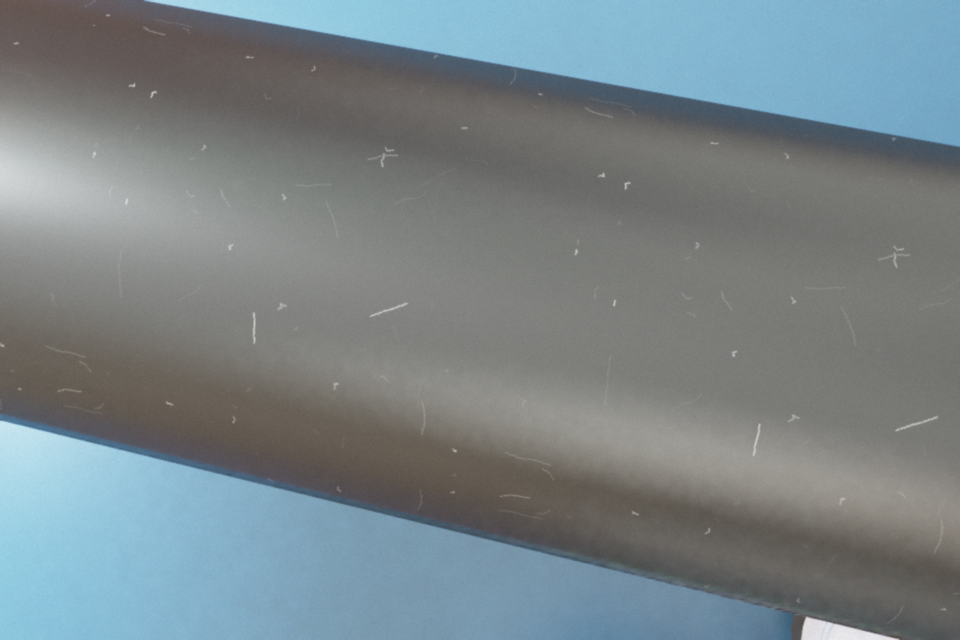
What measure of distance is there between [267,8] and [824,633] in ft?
1.061

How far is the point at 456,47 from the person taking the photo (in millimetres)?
448

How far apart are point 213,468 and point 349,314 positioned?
40mm

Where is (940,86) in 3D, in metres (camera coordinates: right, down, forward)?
(0.186, -0.094, 0.444)

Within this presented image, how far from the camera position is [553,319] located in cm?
12.3

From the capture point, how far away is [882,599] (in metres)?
0.129

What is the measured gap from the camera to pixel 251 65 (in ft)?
0.449

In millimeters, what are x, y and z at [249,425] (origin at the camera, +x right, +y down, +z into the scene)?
(-29, 13, 136)

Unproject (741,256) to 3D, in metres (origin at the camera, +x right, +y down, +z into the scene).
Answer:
(0.029, -0.007, 0.121)

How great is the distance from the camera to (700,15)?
0.447 m

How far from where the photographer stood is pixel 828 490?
0.121 metres

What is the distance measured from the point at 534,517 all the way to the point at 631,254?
0.116 ft

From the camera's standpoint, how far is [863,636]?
1.191 ft

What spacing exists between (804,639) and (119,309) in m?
0.349

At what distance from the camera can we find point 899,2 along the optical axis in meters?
0.447

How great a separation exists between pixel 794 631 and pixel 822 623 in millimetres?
30

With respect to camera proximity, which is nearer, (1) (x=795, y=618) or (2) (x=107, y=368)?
(2) (x=107, y=368)

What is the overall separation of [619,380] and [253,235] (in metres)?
0.045

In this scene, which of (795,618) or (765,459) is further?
(795,618)

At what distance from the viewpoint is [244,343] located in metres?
0.130
